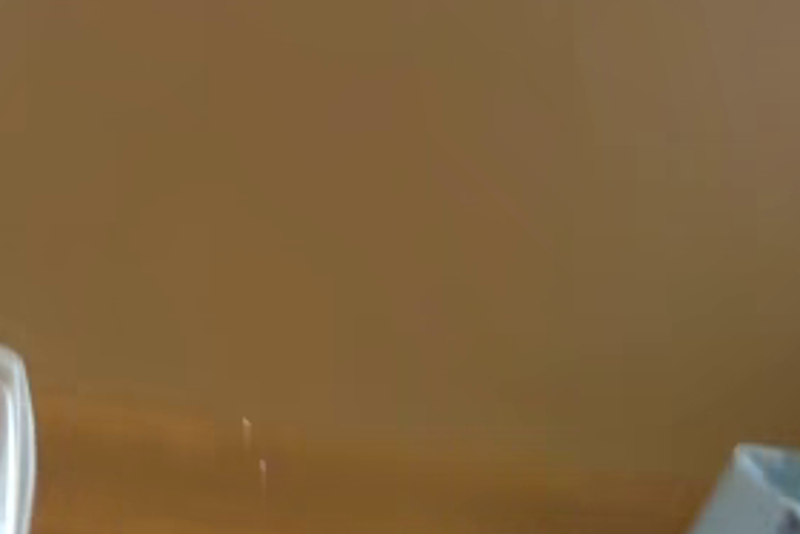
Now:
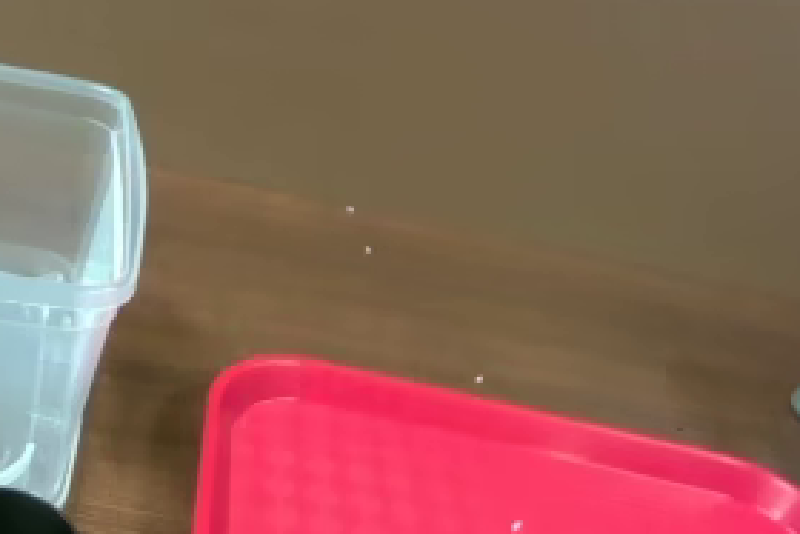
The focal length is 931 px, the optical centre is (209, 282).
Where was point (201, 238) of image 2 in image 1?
[101, 469]
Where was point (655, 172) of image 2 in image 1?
[520, 373]
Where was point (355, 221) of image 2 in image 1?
[251, 434]
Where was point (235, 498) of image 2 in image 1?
out of view
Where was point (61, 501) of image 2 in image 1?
out of view
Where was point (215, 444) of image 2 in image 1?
out of view
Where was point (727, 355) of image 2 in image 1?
out of view
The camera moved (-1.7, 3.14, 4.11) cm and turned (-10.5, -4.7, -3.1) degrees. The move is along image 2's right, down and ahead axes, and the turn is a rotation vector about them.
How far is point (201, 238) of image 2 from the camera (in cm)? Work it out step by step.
Match in image 1: (101, 469)
Lens distortion: small
Corrected for the turn = (101, 469) rotated by (10.5, 4.7, 3.1) degrees = (174, 291)
Parallax in y = 291 - 238 = 53 px
Pixels from centre = 291 - 282 = 9 px
Depth = (focal length × move down - pixels from centre × move ahead) / parallax = (931 × 3.14 - 9 × 4.11) / 53 = (2923.34 - 36.99) / 53 = 2886.35 / 53 = 54.5 cm
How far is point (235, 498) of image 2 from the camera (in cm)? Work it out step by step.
Match in image 1: out of view, so can't triangulate
Depth by eye ≈ 35.4 cm
